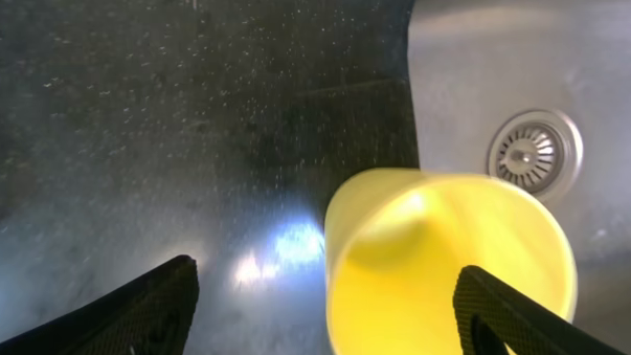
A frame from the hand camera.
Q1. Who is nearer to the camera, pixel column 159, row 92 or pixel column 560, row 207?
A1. It's pixel column 159, row 92.

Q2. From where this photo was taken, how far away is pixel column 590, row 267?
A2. The depth is 0.207 meters.

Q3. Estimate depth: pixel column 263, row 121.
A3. Estimated at 0.166 meters.

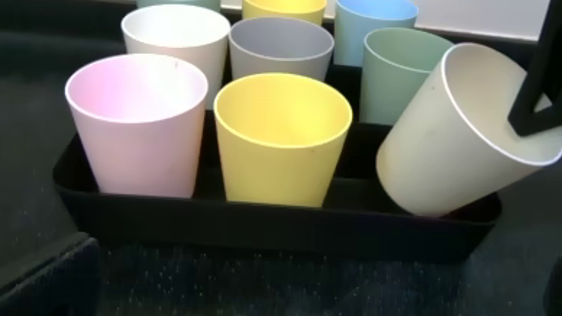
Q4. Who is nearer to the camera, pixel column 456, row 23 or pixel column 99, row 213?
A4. It's pixel column 99, row 213.

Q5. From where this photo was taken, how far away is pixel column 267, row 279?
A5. The depth is 0.271 meters.

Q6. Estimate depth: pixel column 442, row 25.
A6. Estimated at 0.471 meters.

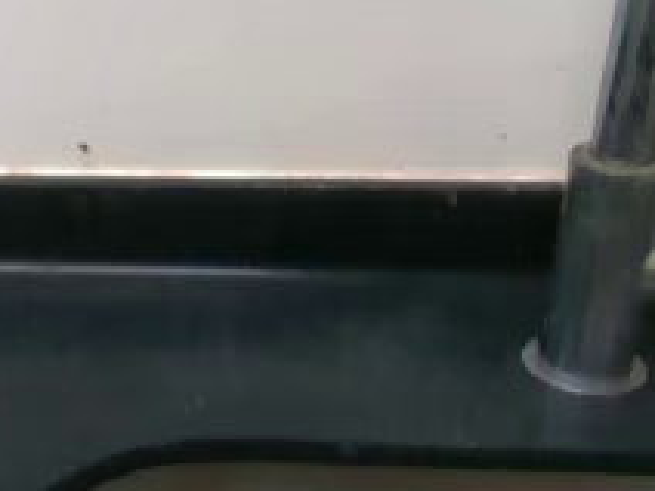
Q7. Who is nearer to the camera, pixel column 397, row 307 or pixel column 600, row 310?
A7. It's pixel column 600, row 310.

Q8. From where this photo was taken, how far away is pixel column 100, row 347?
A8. The depth is 0.439 meters.

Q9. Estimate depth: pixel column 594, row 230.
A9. Estimated at 0.400 meters.

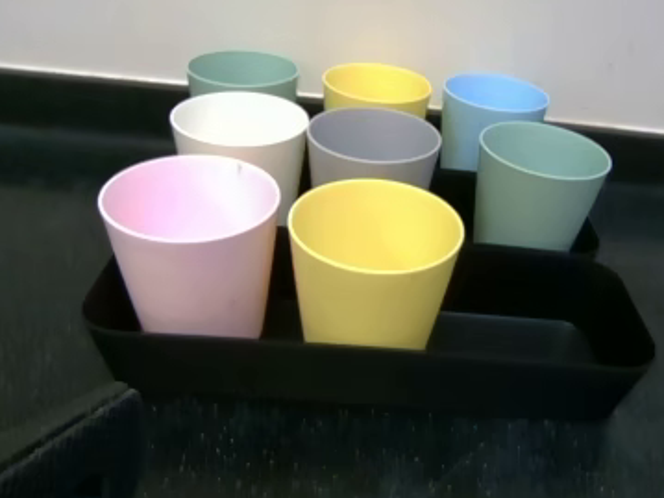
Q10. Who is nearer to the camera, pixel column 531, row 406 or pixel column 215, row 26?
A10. It's pixel column 531, row 406.

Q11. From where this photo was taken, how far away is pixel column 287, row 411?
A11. The depth is 0.280 meters.

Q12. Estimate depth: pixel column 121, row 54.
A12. Estimated at 0.474 meters.

